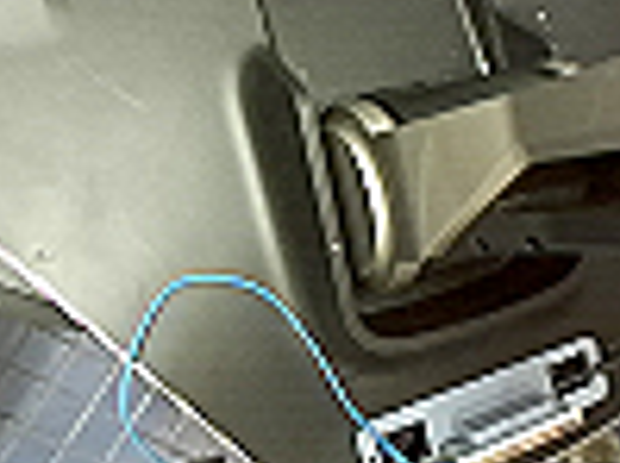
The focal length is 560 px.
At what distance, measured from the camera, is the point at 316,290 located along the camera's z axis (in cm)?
37.6

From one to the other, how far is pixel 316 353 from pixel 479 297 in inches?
5.51

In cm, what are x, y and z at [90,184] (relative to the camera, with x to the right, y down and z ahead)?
(-13.6, -2.9, 34.9)

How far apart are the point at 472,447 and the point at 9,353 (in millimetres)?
497

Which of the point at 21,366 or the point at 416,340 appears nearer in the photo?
the point at 416,340

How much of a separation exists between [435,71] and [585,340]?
249mm

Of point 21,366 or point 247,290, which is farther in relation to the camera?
point 21,366

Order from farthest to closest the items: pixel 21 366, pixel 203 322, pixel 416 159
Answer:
1. pixel 21 366
2. pixel 203 322
3. pixel 416 159

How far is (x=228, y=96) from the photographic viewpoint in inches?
14.91

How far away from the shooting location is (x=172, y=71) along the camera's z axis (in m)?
0.37

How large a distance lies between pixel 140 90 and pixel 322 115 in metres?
0.12

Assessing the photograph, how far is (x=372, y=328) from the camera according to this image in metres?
0.38

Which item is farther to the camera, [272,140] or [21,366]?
[21,366]

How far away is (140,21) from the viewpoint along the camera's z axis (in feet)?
1.20

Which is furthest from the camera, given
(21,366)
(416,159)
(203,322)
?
(21,366)

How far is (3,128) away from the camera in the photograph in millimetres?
338

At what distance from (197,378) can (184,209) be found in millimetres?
111

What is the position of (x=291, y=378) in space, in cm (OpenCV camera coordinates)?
(-1.3, 10.1, 38.1)

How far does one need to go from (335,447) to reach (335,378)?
0.05 m

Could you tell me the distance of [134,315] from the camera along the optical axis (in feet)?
1.15

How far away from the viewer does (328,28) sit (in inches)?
17.29

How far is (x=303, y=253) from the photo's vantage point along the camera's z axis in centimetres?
37.4

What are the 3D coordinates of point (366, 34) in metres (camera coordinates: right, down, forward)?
(0.044, -0.153, 0.449)
